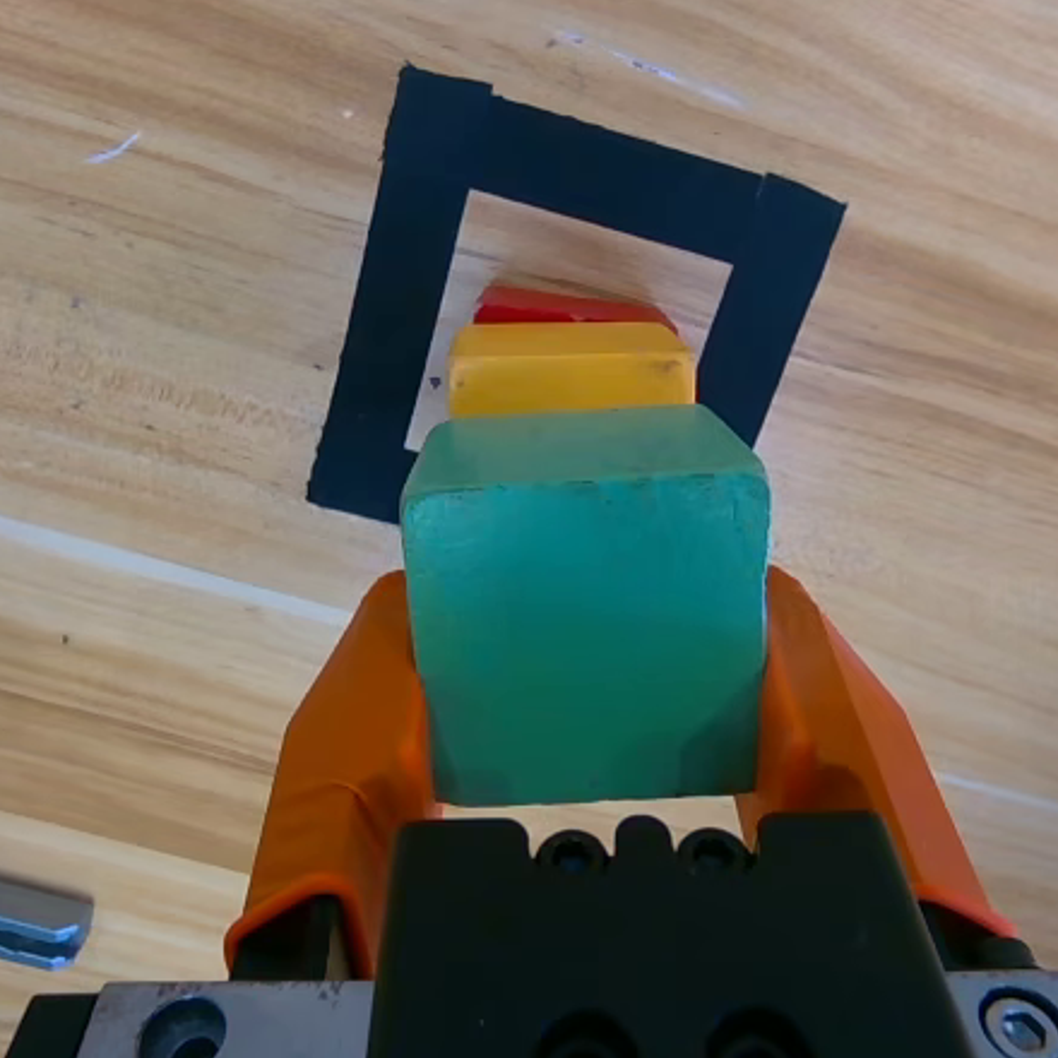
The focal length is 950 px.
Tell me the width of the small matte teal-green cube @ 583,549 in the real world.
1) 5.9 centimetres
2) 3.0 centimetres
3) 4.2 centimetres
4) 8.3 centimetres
3)
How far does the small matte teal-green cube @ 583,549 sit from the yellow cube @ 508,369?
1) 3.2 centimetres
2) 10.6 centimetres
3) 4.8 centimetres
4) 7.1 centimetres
3)
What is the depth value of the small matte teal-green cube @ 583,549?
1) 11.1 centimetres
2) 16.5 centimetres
1)
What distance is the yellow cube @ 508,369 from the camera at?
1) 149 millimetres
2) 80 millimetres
1)
